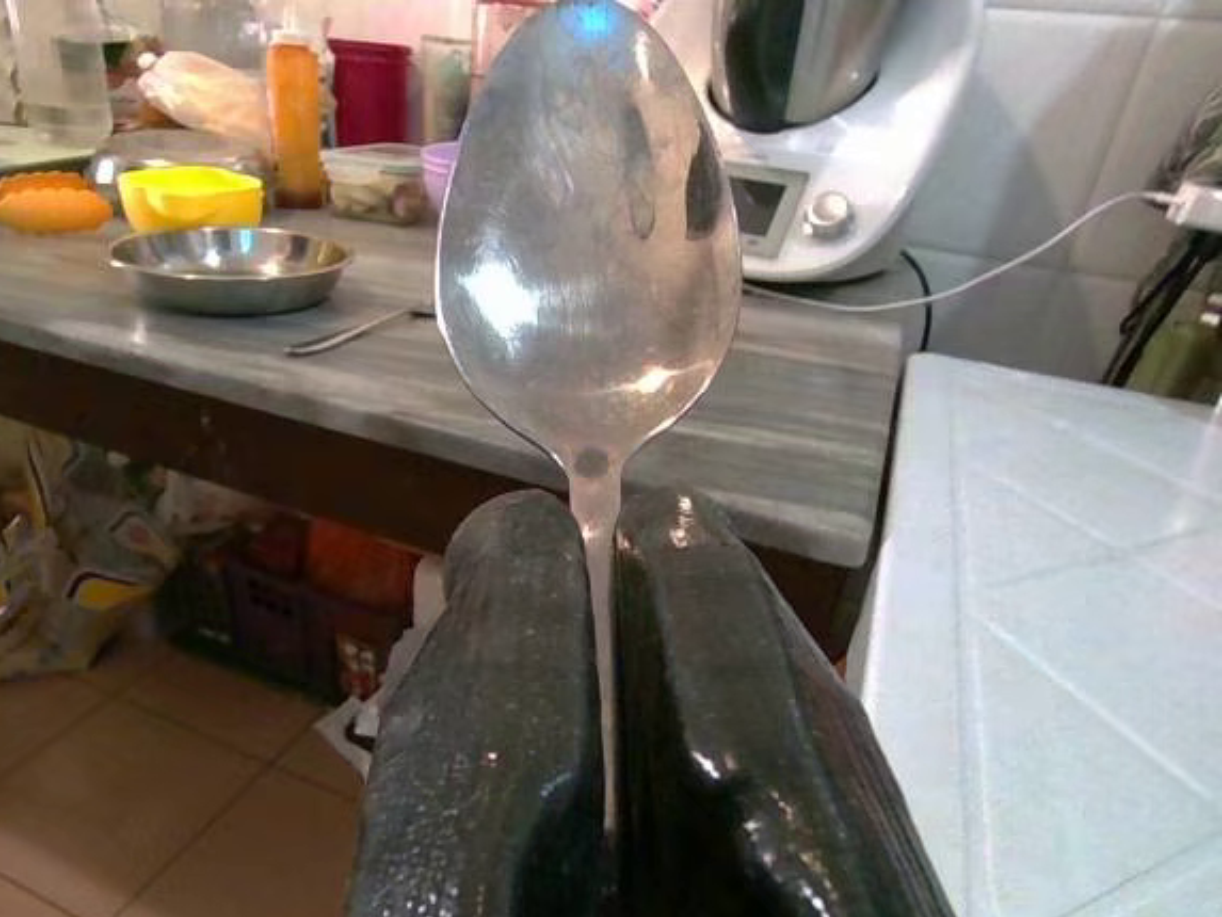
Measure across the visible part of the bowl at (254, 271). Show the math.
Actual span ≈ 13.2 cm
Opposite edges: (126, 271), (340, 271)
Span in pixels = 340 - 126 = 214 px
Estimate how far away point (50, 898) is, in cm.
96.6
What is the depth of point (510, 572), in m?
0.075
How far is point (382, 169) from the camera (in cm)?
86.1
